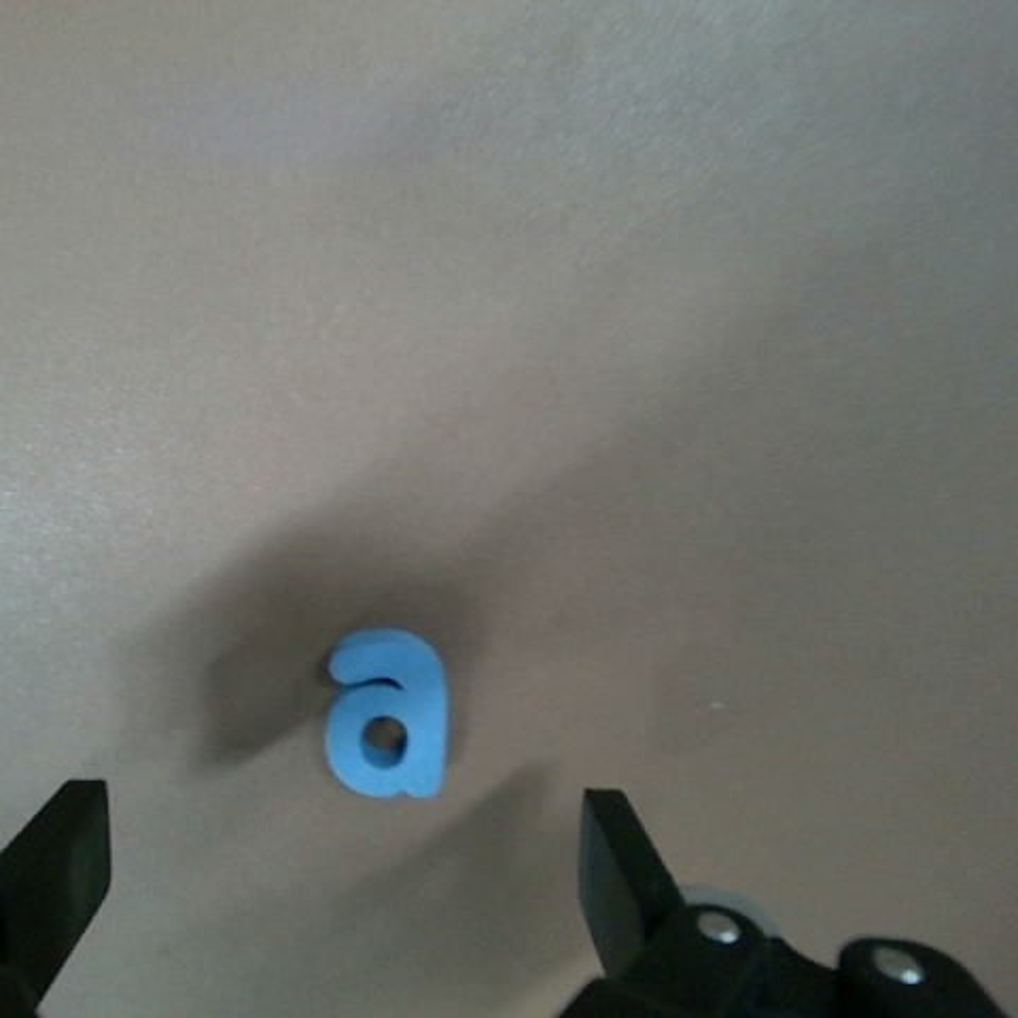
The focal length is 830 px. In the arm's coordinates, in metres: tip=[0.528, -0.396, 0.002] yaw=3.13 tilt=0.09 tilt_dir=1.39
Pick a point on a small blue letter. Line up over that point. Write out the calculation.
Small blue letter: at (389, 715)
Going straight down, the gripper lands at: (348, 804)
Error right in the image ~ 0.009 m
Error up in the image ~ 0.021 m
Image right, in the arm's axes = (cos(yaw), sin(yaw)) = (cos(3.13), sin(3.13)) = (-1.000, 0.012)
Image up, in the arm's axes = (-sin(yaw), cos(yaw)) = (-0.012, -1.000)
Move = error right * image right + error up * image up = 0.009 * (-1.000, 0.012) + 0.021 * (-0.012, -1.000) = (-0.009, -0.021) m
Target = tip + move = (0.528, -0.396) + (-0.009, -0.021) = (0.519, -0.417) m
Distance to move = sqrt((-0.009)**2 + (-0.021)**2) = 0.023 m
Lined up before the move (within 0.02 m)? 0.023 >= 0.02, so no
